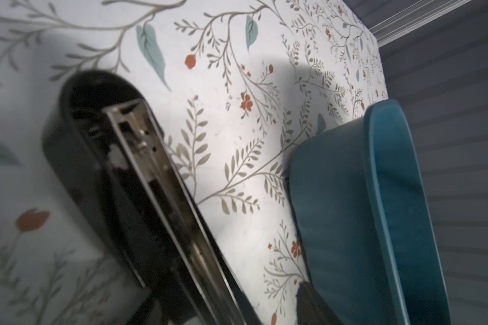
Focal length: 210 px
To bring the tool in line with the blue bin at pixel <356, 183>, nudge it right.
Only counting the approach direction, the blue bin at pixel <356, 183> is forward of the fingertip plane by five centimetres.
